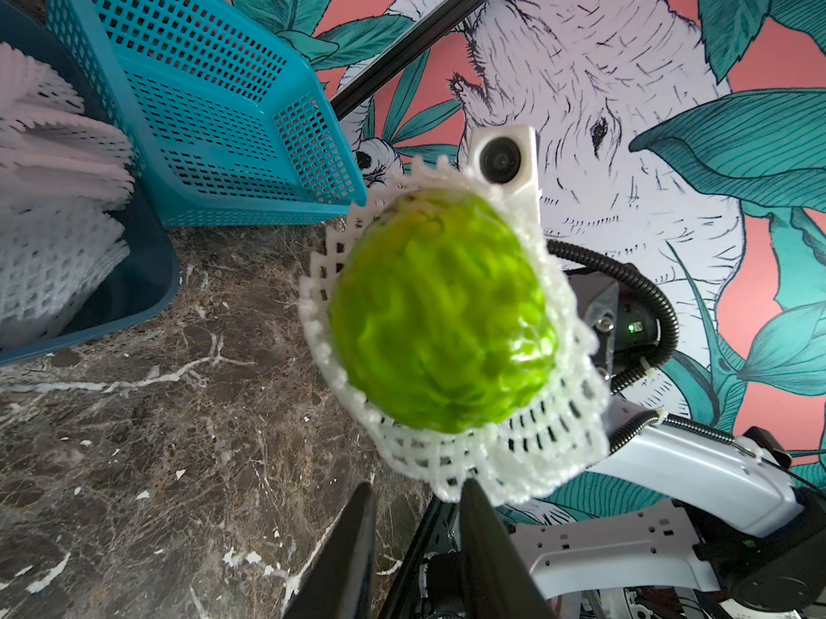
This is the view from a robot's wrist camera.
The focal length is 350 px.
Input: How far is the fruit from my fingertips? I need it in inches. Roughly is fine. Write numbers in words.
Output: Two inches.
